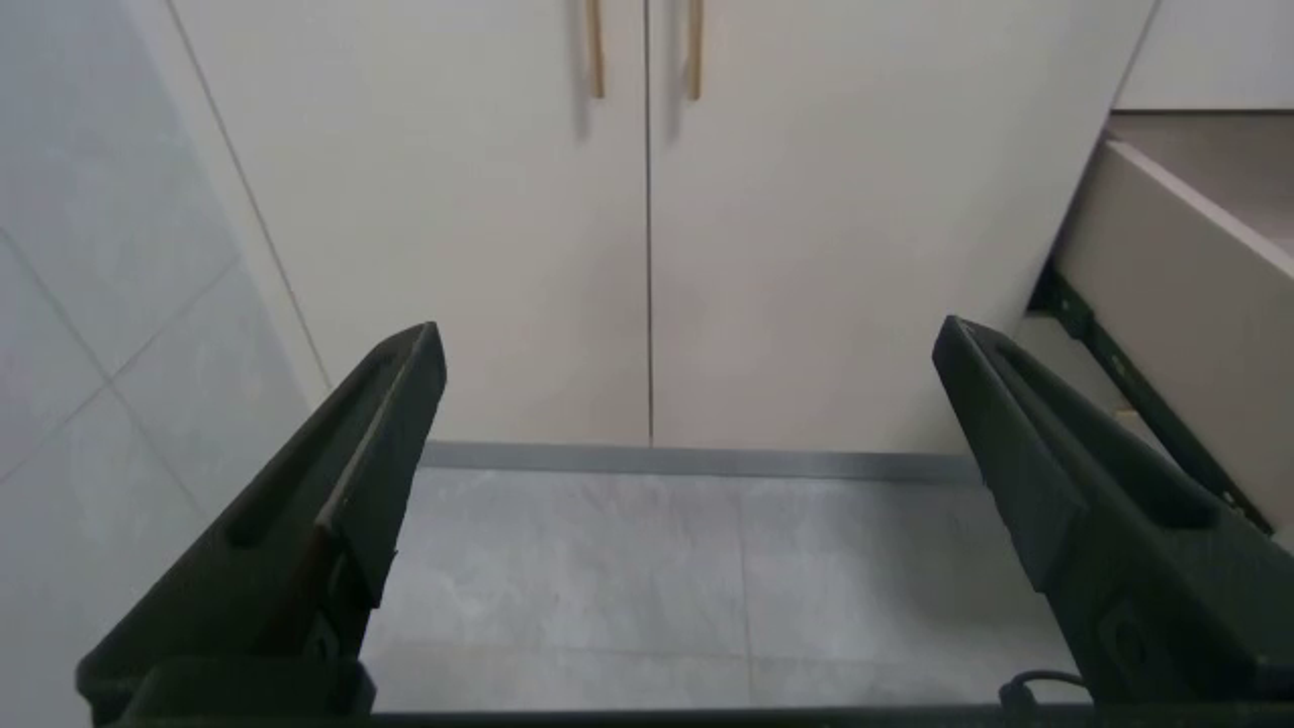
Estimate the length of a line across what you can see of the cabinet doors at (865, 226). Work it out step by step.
Physical size ≈ 41.8 cm
Edges: (652, 226), (1056, 226)
Size in pixels = 1056 − 652 = 404 px
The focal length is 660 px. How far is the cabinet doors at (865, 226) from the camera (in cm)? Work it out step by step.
Depth = focal length × physical size / size in pixels = 660 × 41.8 / 404 = 68.3 cm
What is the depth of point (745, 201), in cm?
67.0
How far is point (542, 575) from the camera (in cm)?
90.0
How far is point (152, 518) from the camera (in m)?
0.61
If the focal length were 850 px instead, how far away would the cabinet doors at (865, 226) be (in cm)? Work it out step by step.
Depth = focal length × physical size / size in pixels = 850 × 41.8 / 404 = 87.9 cm
